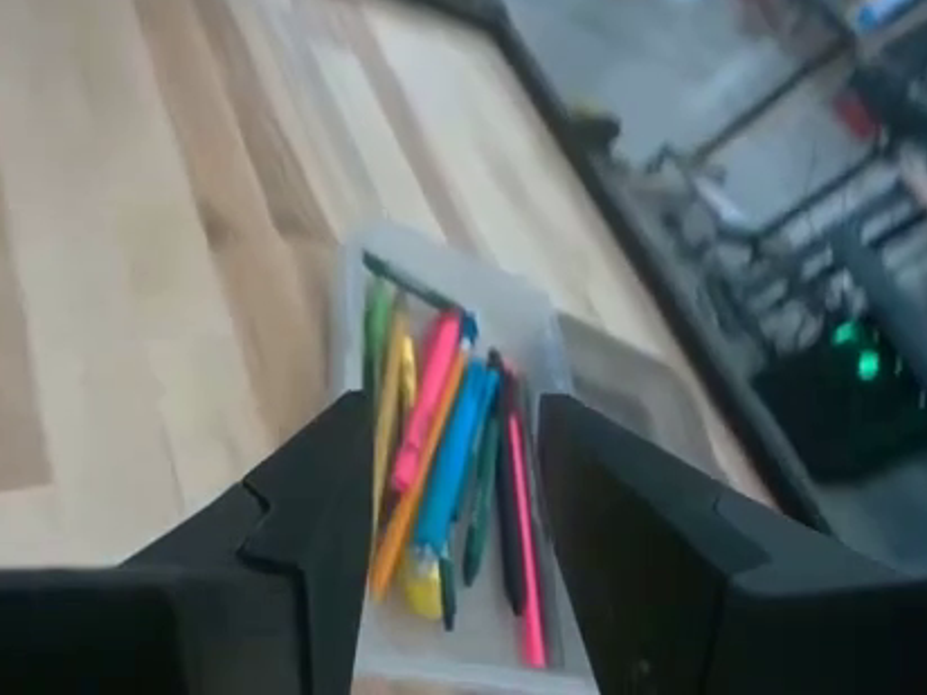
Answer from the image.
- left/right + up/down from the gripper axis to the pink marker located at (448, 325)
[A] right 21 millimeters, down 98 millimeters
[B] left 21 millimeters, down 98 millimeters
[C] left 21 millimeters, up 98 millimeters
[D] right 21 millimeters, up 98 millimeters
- A
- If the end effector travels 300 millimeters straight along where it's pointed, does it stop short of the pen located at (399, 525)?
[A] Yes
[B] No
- B
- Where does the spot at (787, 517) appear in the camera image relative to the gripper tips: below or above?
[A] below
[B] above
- A
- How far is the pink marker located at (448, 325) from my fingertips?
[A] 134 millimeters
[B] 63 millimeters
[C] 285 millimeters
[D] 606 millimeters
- C
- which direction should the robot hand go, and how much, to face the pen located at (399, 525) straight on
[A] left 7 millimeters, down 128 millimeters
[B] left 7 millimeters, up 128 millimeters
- A
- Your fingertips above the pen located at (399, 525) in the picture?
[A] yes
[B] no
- A
